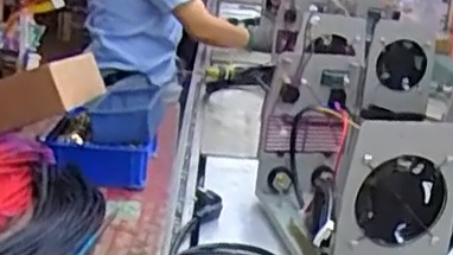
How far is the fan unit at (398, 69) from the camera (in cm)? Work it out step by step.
Edges: (407, 20), (395, 117)
Physical span ≈ 21.8 cm
Apparent span = √((407 − 395)² + (117 − 20)²) = 98 px
Focal length ≈ 760 px
Depth = focal length × physical span / apparent span = 760 × 21.8 / 98 = 169.1 cm
